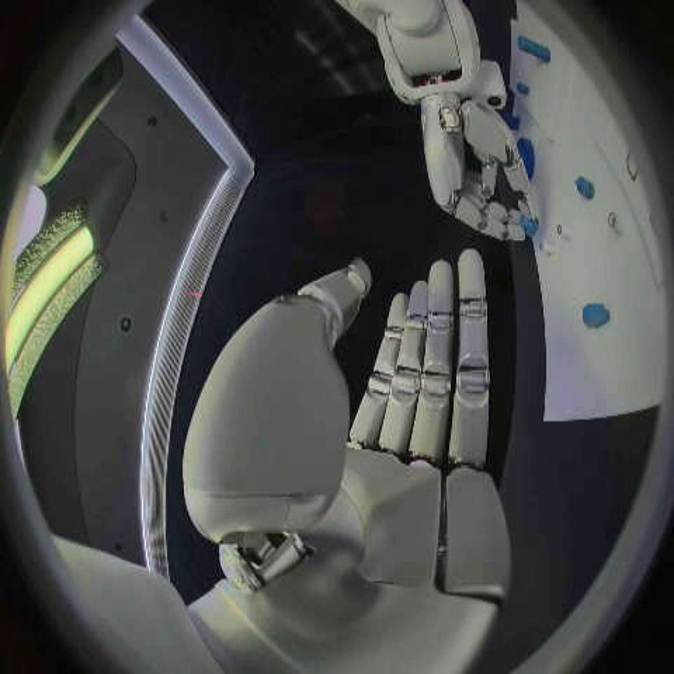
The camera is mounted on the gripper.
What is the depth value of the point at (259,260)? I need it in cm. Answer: 91.3
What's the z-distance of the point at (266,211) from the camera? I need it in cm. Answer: 100.5
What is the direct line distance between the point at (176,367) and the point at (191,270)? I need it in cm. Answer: 51.4
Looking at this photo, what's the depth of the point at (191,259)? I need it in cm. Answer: 97.5
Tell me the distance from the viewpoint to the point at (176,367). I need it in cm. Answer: 94.7
